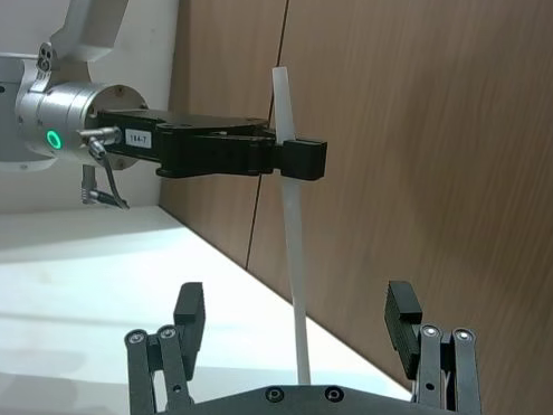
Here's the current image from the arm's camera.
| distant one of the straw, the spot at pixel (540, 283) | spot at pixel (540, 283) |
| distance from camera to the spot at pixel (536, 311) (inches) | 15.9 |
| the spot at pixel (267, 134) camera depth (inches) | 9.4 |
